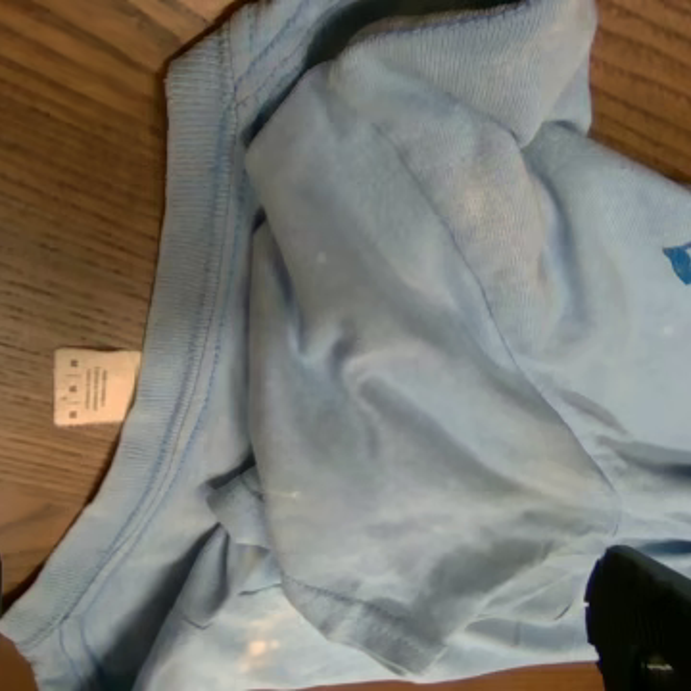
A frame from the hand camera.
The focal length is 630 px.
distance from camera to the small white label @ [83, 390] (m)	0.187
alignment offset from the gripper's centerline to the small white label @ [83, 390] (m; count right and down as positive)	(-0.064, 0.022)
